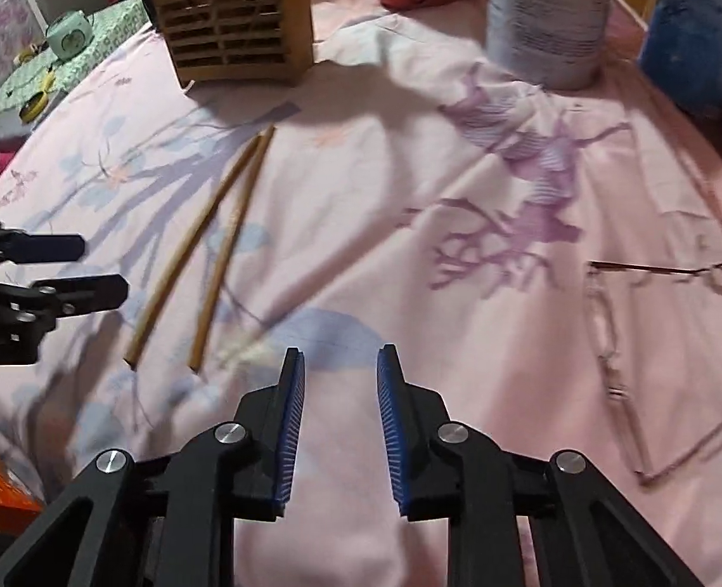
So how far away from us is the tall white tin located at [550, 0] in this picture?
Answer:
Maybe 228 mm.
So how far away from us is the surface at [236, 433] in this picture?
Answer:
Maybe 79 mm.
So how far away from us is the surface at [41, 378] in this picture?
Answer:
Maybe 203 mm.
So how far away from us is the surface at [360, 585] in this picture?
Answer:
Maybe 137 mm.
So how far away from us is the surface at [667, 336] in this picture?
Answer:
Maybe 177 mm.
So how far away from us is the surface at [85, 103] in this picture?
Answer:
Maybe 389 mm.
